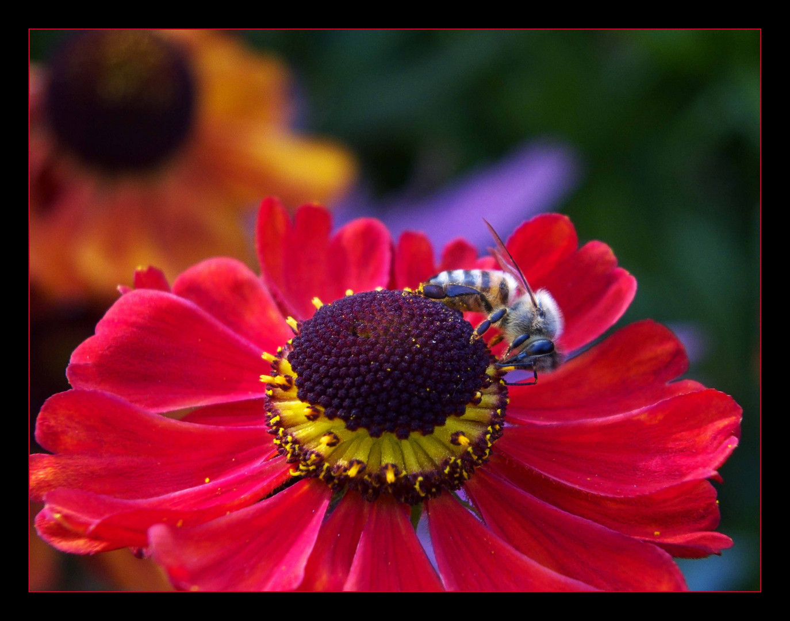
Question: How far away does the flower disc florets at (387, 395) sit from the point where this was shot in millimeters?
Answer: 108 mm.

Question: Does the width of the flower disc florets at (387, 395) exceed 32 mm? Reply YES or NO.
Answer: NO.

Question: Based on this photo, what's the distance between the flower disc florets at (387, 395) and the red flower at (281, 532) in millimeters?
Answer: 14 mm.

